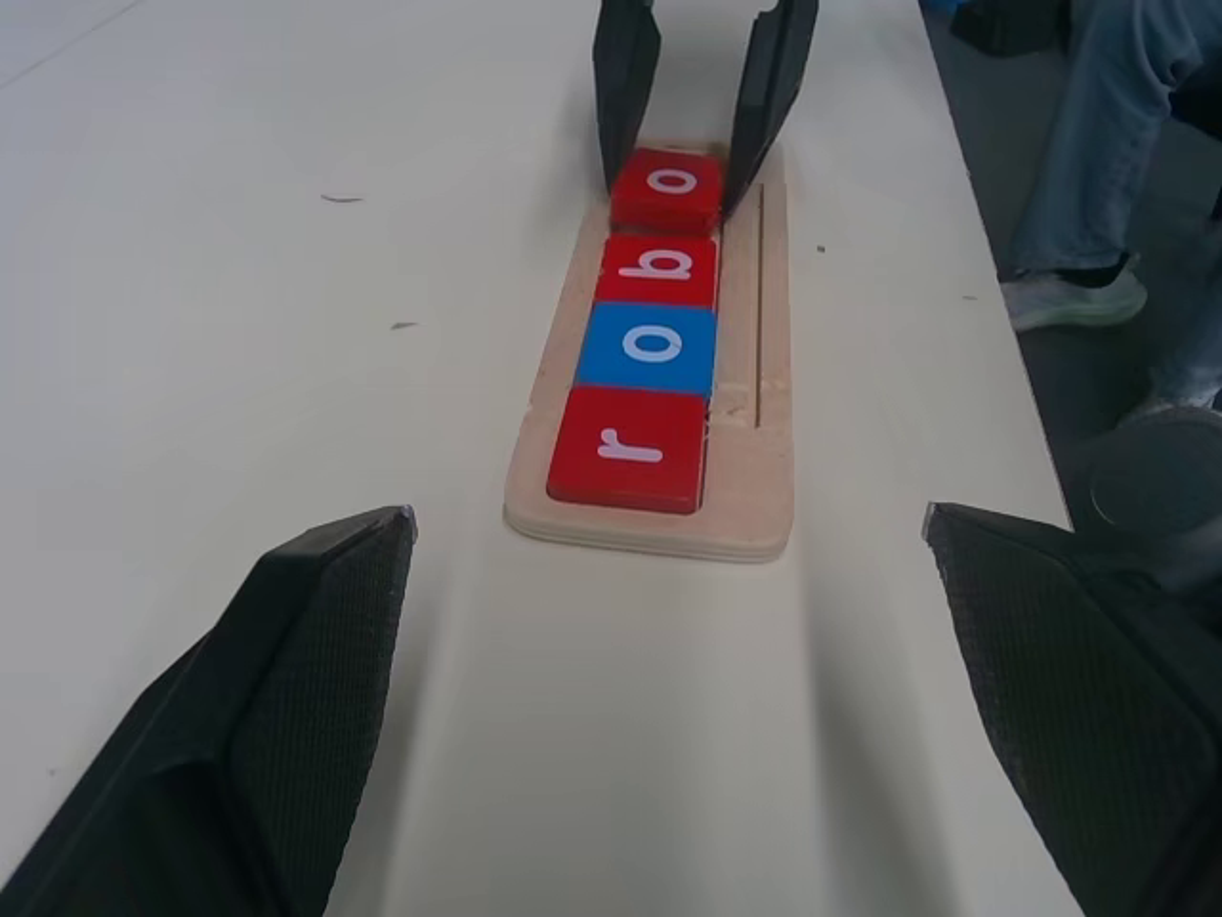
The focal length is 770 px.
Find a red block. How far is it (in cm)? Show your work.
Pixel: (631, 447)
Edges: (557, 443), (703, 456)
Apparent size = sqrt((703 - 557)**2 + (456 - 443)**2) = 147 px
Physical size ~ 3.3 cm
Distance from the camera = focal length * physical size / apparent size = 770 * 3.3 / 147 = 17.3 cm
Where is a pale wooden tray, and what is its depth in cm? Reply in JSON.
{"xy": [745, 516], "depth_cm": 16.7}
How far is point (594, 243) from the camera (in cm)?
23.2
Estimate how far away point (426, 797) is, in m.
0.133
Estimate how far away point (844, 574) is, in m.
0.160
